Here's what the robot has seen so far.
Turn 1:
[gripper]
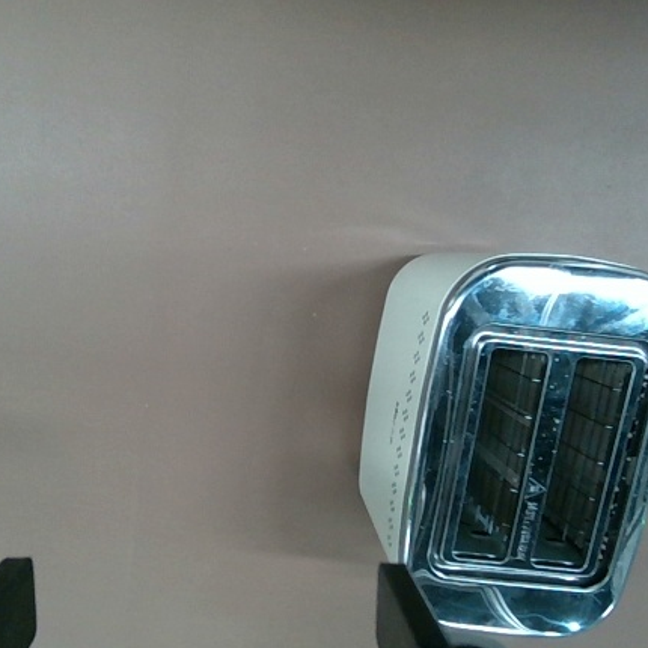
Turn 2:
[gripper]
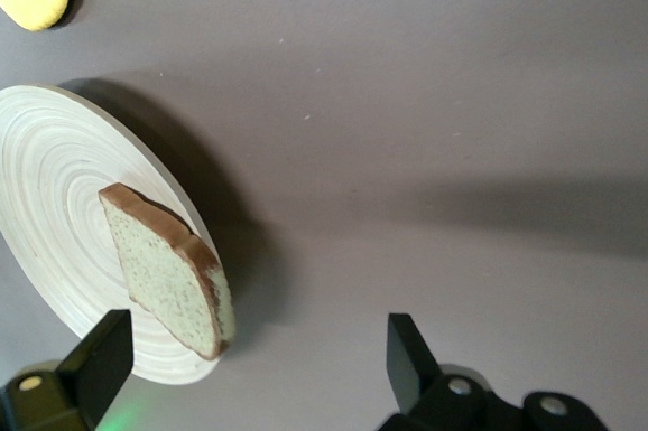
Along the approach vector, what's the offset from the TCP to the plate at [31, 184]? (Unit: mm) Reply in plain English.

Only counting the approach direction, the plate at [31, 184] is forward of the fingertip plane by 249 mm.

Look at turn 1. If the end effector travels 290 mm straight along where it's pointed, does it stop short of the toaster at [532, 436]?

no

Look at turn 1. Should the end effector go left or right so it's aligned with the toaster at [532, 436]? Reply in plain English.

To reach the toaster at [532, 436], the hand has to go right.

